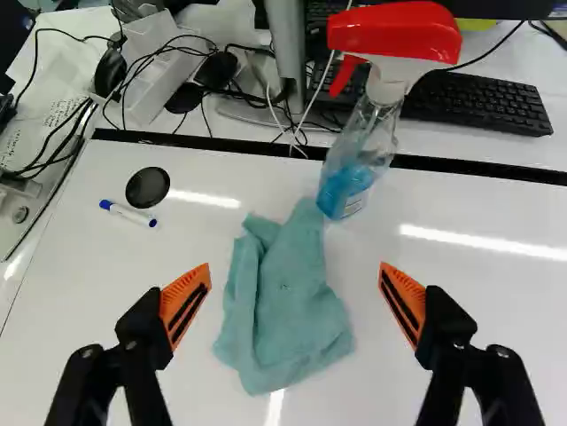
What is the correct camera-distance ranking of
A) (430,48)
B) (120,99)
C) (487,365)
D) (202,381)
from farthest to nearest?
1. (120,99)
2. (202,381)
3. (430,48)
4. (487,365)

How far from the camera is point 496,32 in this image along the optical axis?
457mm

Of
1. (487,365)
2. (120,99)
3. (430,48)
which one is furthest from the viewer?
(120,99)

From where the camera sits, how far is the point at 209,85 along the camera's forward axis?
0.43 metres

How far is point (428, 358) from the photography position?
0.11 m

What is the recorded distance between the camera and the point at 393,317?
1.022 ft

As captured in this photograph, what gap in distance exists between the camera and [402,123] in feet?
1.34

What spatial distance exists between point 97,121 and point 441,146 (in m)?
0.73

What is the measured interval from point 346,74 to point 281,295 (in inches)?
10.03

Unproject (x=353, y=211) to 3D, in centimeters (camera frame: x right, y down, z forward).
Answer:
(10.2, -1.4, 34.4)

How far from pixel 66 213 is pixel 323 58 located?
1.975 feet

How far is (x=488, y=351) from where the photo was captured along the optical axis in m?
0.10

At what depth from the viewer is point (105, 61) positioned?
16.20 inches

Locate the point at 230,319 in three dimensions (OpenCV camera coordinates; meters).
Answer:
(-0.082, 0.135, 0.286)

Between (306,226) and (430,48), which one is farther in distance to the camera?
(306,226)

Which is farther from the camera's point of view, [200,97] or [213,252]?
[200,97]

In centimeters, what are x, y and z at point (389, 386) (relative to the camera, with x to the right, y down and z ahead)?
(13.4, 22.7, 28.5)

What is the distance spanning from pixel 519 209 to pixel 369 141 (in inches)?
13.44

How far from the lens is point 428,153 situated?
386 mm

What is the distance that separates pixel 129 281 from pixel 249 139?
33.4cm

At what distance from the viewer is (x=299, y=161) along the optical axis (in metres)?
0.40

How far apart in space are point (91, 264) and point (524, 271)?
2.352ft

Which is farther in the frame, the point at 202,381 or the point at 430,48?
the point at 202,381
